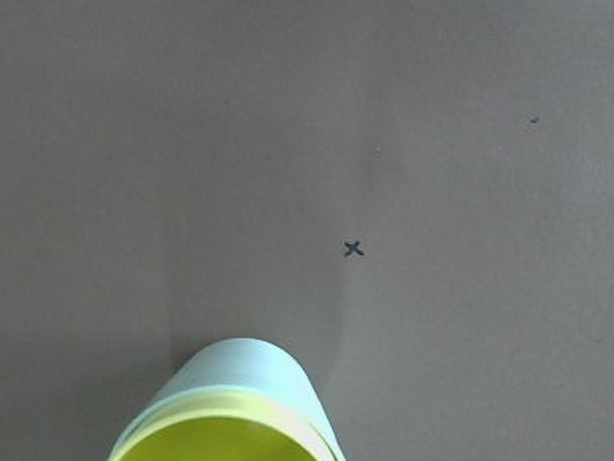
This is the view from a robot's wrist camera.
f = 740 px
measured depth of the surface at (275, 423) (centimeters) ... 20.8
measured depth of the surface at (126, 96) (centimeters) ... 28.6
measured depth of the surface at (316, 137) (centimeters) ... 28.9
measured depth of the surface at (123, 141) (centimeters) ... 28.8
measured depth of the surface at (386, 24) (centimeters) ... 28.4
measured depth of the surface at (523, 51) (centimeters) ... 28.7
